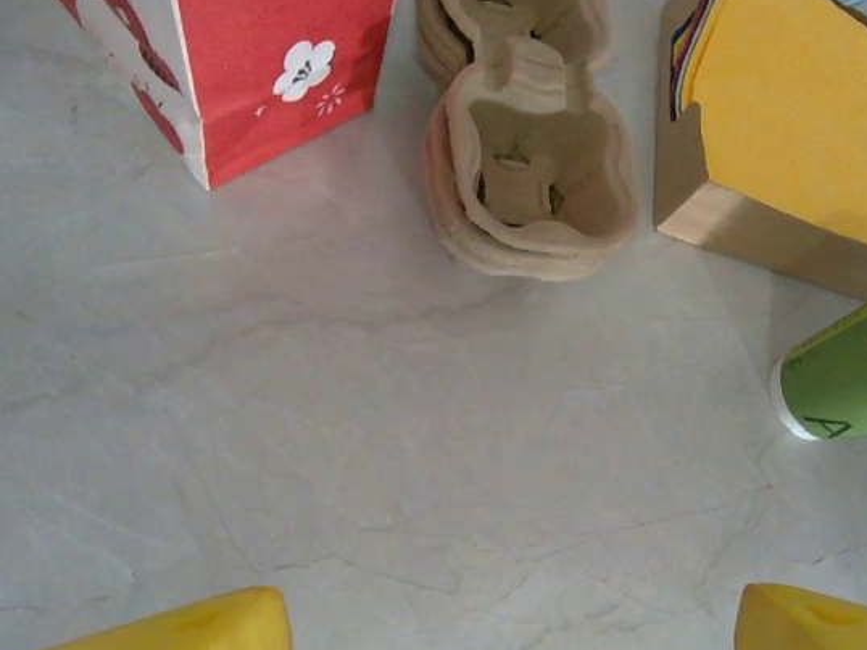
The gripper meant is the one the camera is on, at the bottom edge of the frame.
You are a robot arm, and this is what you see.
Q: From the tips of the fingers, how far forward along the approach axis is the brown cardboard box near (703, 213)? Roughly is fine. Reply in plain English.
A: The forward distance from the fingertips along the gripper's pointing direction to the brown cardboard box near (703, 213) is 13 inches.
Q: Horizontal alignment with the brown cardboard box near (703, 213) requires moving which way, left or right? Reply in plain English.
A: In this image, the brown cardboard box near (703, 213) sits on the gripper's right.
